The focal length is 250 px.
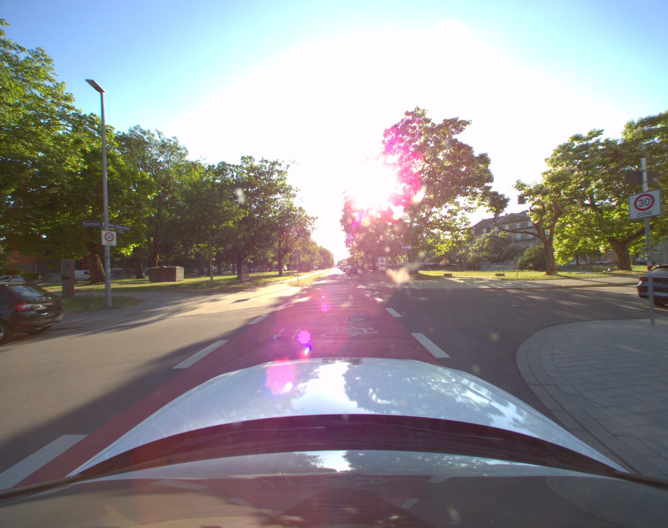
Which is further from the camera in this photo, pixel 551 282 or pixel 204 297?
pixel 551 282

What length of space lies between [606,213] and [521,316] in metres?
30.6

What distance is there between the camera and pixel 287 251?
38.1 metres

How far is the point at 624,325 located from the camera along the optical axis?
561 centimetres

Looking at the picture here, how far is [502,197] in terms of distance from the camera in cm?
2170

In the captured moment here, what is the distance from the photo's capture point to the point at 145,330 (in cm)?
672

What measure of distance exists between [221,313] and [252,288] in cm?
889

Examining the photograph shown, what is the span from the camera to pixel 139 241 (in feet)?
68.5

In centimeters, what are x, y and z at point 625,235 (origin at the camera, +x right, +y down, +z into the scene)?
(2731, -254, 2384)

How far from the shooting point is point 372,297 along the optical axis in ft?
38.4

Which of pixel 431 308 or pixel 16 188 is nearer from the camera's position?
pixel 431 308

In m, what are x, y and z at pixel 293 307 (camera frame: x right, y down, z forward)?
(-1.75, 1.73, 9.76)

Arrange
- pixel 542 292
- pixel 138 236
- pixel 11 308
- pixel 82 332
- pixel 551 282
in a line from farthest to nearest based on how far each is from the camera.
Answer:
pixel 138 236
pixel 551 282
pixel 542 292
pixel 82 332
pixel 11 308

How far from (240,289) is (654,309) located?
18.9 metres

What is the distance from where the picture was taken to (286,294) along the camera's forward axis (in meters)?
15.2

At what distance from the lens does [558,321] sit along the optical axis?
6.40 metres

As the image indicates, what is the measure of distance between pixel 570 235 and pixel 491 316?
27.3m

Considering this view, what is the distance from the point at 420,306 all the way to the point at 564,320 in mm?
3761

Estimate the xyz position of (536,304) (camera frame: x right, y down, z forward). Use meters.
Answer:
(6.99, 1.45, 8.83)

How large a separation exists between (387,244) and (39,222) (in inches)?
1446

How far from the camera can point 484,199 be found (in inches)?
872

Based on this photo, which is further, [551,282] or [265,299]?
[551,282]

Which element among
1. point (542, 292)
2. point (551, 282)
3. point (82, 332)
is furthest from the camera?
point (551, 282)
